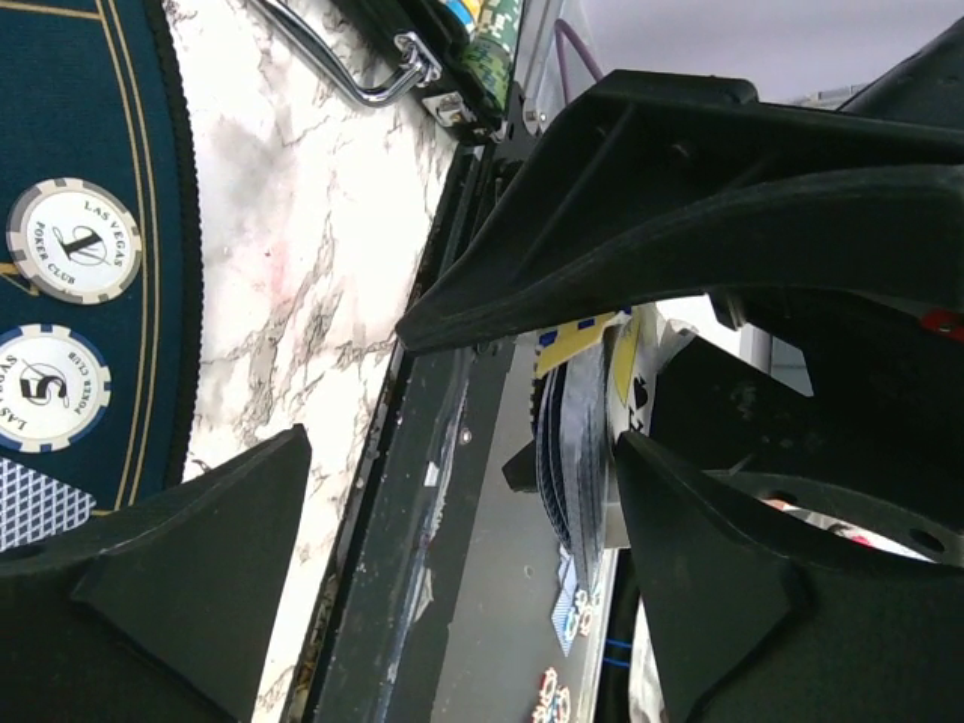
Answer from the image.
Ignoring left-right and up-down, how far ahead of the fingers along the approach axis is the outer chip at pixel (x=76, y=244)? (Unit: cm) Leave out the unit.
7.1
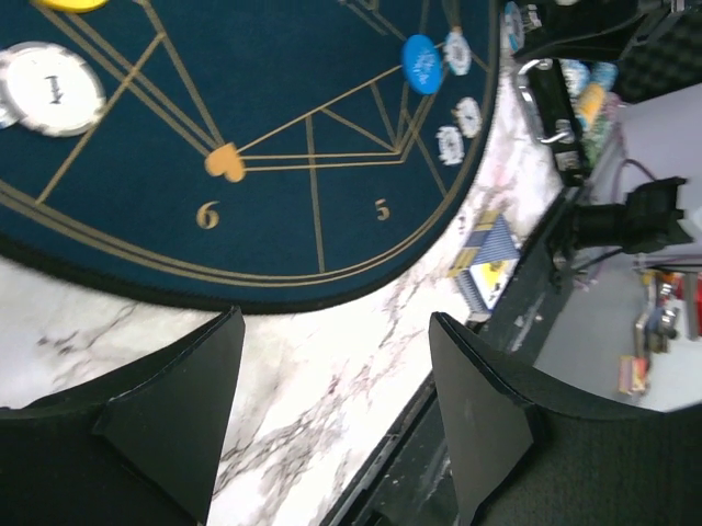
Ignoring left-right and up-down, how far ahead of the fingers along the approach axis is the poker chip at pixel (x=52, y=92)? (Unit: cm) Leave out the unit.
10.1
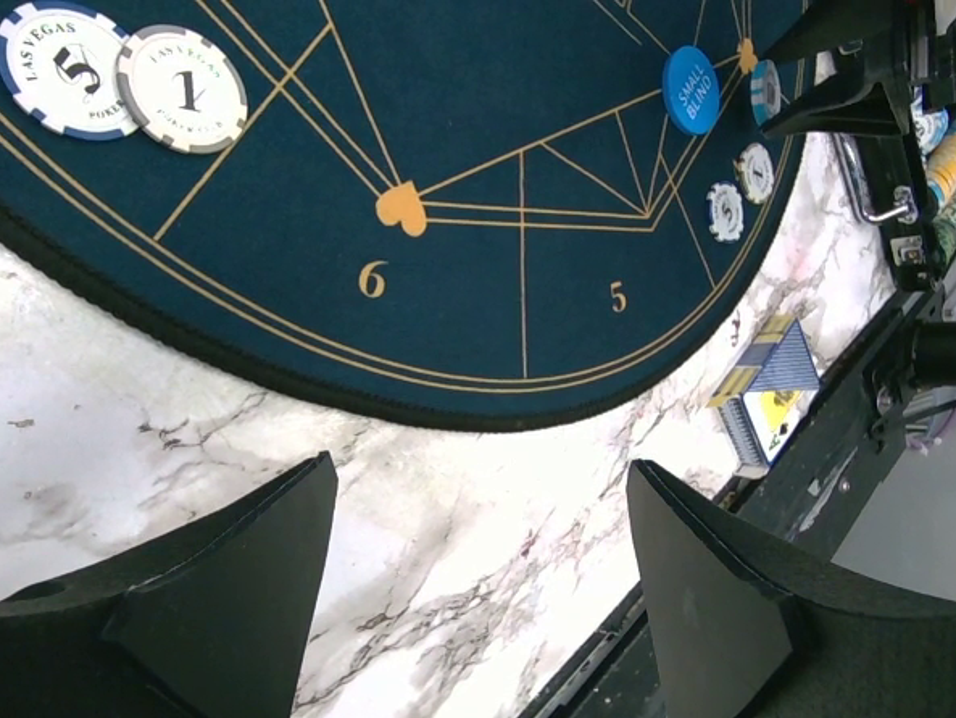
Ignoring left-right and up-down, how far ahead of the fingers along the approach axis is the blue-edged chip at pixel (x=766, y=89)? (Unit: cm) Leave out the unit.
31.8
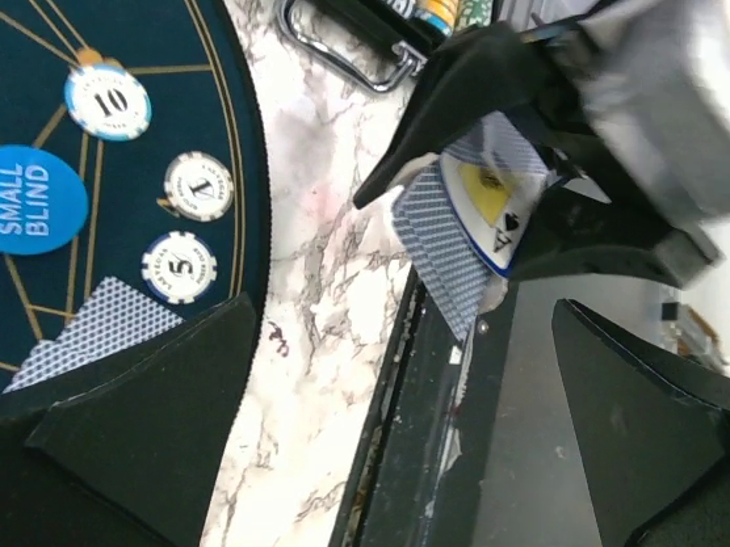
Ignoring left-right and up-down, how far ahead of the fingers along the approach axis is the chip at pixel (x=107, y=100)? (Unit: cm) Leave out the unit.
14.7
